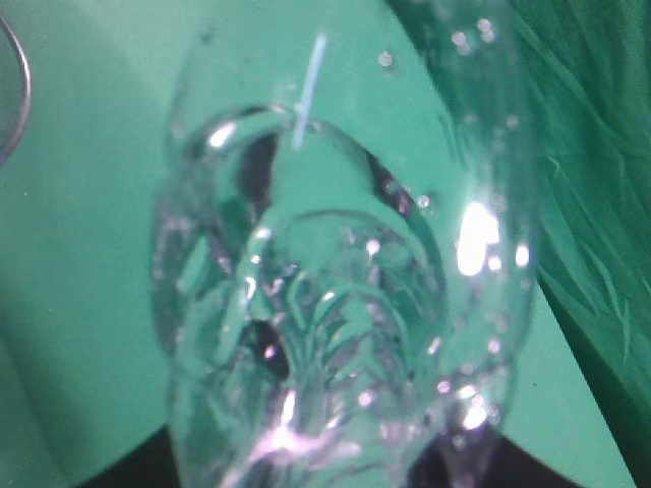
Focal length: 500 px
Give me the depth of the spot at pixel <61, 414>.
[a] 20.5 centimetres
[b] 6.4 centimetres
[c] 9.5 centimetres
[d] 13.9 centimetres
a

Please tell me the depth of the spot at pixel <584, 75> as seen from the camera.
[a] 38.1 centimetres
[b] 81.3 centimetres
a

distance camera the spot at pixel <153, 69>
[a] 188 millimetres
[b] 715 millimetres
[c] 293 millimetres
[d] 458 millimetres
c

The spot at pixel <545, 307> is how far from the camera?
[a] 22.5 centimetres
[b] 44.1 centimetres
b

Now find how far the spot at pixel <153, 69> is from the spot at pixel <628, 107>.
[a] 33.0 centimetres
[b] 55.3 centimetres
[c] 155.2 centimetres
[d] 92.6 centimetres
a

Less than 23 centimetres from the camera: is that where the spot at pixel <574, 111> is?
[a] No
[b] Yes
a

